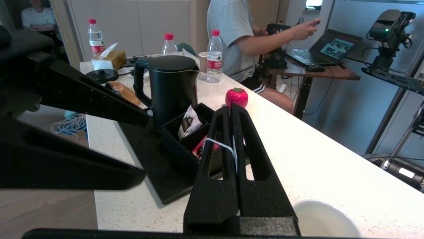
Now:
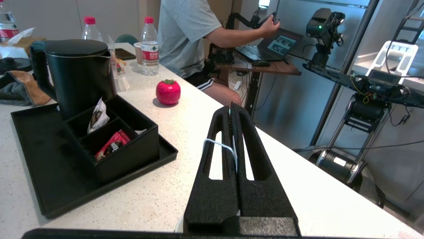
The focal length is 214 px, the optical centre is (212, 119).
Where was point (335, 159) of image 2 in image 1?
[401, 170]
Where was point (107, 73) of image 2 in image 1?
[194, 84]
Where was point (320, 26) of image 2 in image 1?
[386, 29]
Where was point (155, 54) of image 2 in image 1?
[219, 63]
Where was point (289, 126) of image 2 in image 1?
[342, 133]
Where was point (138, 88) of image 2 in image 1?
[206, 94]
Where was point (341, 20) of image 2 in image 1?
[410, 20]
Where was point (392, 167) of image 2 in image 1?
out of view
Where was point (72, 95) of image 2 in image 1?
[167, 103]
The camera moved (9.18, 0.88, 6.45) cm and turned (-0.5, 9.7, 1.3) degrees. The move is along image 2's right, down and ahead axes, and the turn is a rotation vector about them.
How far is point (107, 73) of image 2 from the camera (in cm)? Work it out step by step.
In image 1: (194, 84)
Lens distortion: small
With the camera's turn undone = (194, 84) rotated by (0.5, -9.7, -1.3) degrees = (156, 82)
Parallax in x = 156 − 107 = 49 px
Pixels from centre = 156 − 212 = -56 px
Depth = (focal length × move right − pixels from centre × move ahead) / parallax = (214 × 9.18 − (-56) × 6.45) / 49 = (1964.52 − (-361.2)) / 49 = 2325.72 / 49 = 47.5 cm
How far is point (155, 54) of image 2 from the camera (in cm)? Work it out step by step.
In image 1: (219, 63)
Lens distortion: small
With the camera's turn undone = (219, 63) rotated by (0.5, -9.7, -1.3) degrees = (181, 61)
Parallax in x = 181 − 155 = 26 px
Pixels from centre = 181 − 212 = -31 px
Depth = (focal length × move right − pixels from centre × move ahead) / parallax = (214 × 9.18 − (-31) × 6.45) / 26 = (1964.52 − (-199.95)) / 26 = 2164.47 / 26 = 83.2 cm
